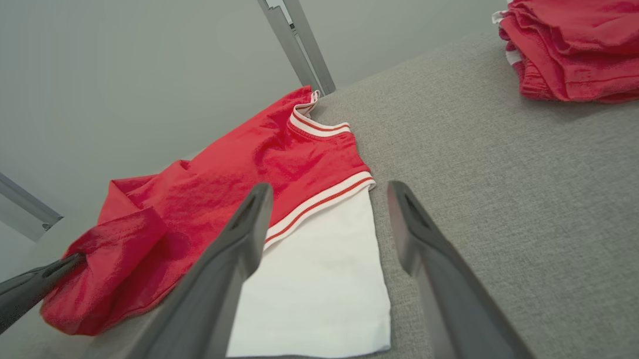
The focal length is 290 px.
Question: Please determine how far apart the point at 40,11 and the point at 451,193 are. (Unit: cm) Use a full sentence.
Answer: The straight-line distance between the point at 40,11 and the point at 451,193 is 87.1 centimetres.

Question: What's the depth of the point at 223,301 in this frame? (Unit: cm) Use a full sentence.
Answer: The point at 223,301 sits 6.8 centimetres from the camera.

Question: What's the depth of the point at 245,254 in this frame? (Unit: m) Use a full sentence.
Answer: The point at 245,254 is at a depth of 0.082 metres.

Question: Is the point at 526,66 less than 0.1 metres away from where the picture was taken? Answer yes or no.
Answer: No.

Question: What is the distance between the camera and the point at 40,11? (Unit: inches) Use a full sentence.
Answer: The depth of the point at 40,11 is 22.7 inches.

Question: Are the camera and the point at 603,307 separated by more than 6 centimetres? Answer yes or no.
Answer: Yes.

